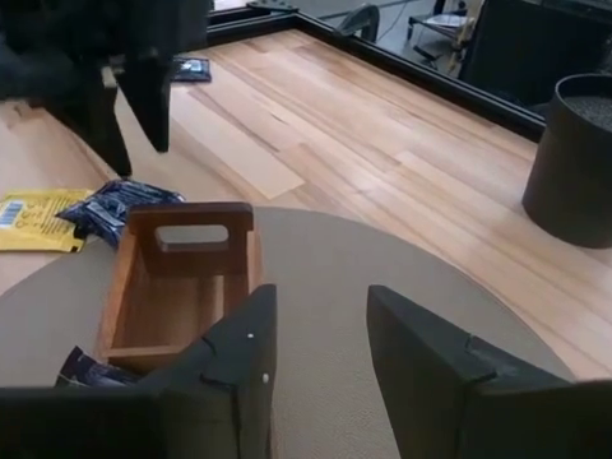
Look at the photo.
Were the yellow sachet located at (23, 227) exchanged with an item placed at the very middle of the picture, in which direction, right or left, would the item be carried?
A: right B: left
B
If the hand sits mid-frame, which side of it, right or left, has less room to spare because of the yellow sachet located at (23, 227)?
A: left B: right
A
